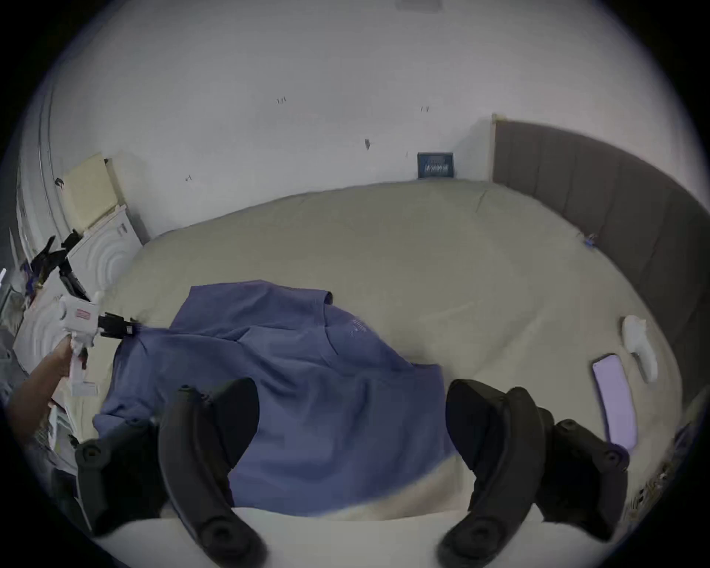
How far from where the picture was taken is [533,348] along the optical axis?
0.20 m

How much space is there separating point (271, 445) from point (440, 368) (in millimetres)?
196

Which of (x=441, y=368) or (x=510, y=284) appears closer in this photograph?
(x=441, y=368)

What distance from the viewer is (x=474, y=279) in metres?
0.31

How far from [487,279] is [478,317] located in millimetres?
86

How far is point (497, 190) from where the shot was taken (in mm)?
611

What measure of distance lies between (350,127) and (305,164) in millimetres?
262

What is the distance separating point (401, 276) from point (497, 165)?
2.675 ft

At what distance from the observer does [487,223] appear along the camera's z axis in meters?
0.44

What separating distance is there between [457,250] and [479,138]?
2.617ft

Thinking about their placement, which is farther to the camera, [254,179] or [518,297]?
[254,179]

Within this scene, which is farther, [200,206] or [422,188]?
[200,206]

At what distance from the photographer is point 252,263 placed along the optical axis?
0.45 metres

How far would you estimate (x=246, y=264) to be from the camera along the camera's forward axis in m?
0.45

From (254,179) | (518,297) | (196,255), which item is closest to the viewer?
(518,297)

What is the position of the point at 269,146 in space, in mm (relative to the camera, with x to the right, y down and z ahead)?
(-389, -628, 774)

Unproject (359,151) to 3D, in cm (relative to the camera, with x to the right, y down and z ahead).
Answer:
(1.8, -58.7, 80.7)

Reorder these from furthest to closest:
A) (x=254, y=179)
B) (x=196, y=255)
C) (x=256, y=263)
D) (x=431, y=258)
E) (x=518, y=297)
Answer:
(x=254, y=179) → (x=196, y=255) → (x=256, y=263) → (x=431, y=258) → (x=518, y=297)

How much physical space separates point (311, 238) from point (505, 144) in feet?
2.82

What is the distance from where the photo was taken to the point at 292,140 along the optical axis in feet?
2.51

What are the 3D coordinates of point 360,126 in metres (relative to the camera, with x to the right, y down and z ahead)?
(0.024, -0.673, 0.732)

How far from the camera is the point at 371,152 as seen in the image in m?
0.81

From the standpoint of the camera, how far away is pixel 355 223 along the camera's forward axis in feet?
1.73
